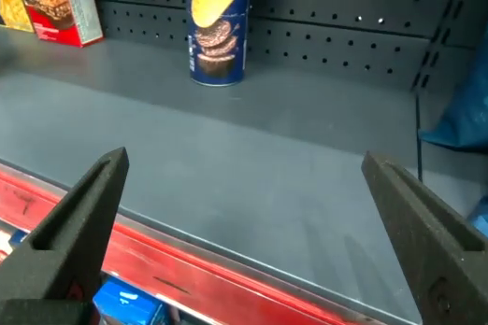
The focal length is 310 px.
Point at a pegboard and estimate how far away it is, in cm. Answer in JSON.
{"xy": [349, 23], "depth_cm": 37.1}
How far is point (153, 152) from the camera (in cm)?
26.8
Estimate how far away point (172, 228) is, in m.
0.21
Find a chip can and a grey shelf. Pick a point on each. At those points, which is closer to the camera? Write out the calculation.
Chip can: pixel (219, 42), depth ≈ 34.6 cm
Grey shelf: pixel (302, 196), depth ≈ 23.1 cm
Comparison: 23.1 < 34.6
Closer to the camera: grey shelf
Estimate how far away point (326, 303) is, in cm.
18.4
